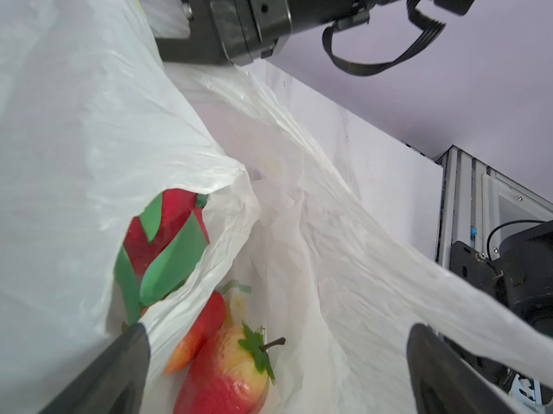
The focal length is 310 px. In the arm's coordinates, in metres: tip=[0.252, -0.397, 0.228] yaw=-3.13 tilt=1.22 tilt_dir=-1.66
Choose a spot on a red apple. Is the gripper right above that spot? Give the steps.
Red apple: at (225, 386)
Where the gripper would land: (213, 412)
Error right in the image ≈ 0.005 m
Error up in the image ≈ 0.012 m
Image right, in the arm's axes = (cos(yaw), sin(yaw)) = (cos(-3.13), sin(-3.13)) = (-1.000, -0.012)
Image up, in the arm's axes = (-sin(yaw), cos(yaw)) = (0.012, -1.000)
Move = error right × image right + error up × image up = 0.005 × (-1.000, -0.012) + 0.012 × (0.012, -1.000) = (-0.005, -0.012) m
Goal = tip + move = (0.252, -0.397) + (-0.005, -0.012) = (0.247, -0.409) m
Distance to move = √((-0.005)² + (-0.012)²) = 0.013 m
Lined up (within 0.02 m)? 0.013 < 0.02, so yes
